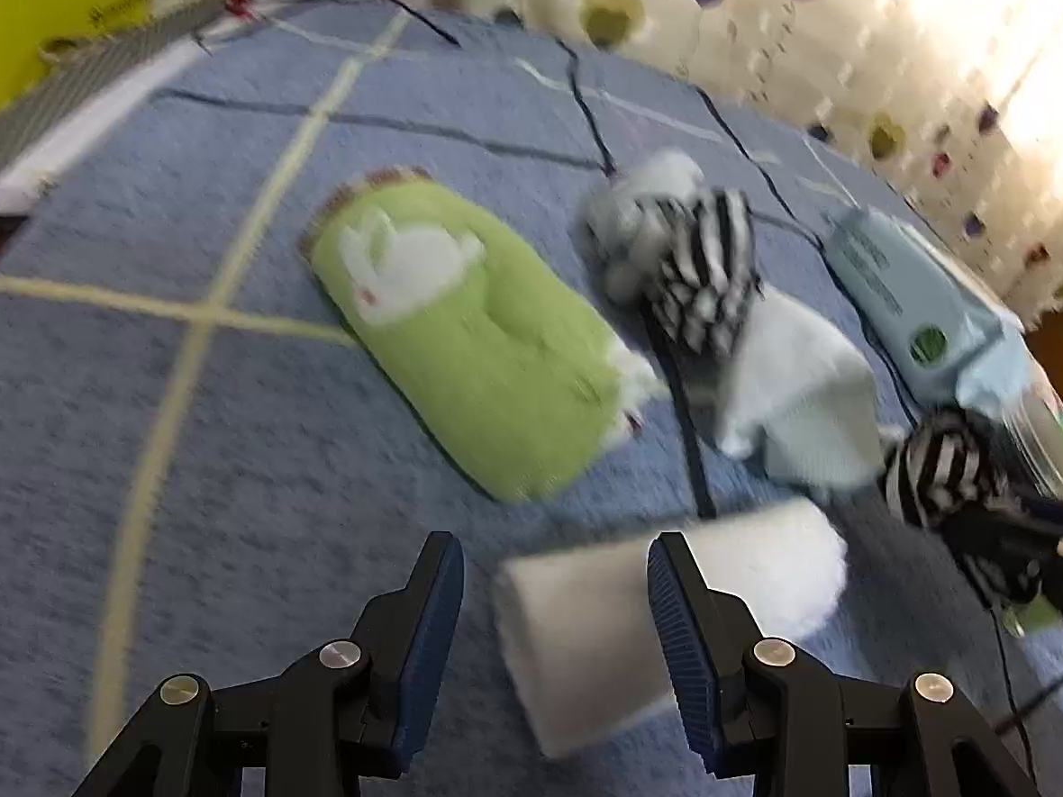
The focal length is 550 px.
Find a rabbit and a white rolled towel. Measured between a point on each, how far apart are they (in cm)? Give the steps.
Rabbit: at (473, 343), depth ≈ 14.5 cm
White rolled towel: at (752, 568), depth ≈ 13.1 cm
Gap in the image plane ≈ 9.3 cm
Depth gap = 14.5 - 13.1 = 1.4 cm
Total distance = √(gap in the image plane² + depth gap²) = √(9.3² + 1.4²) = 9.4 cm
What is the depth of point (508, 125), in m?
0.30
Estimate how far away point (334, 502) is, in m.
0.13
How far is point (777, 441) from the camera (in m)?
0.17
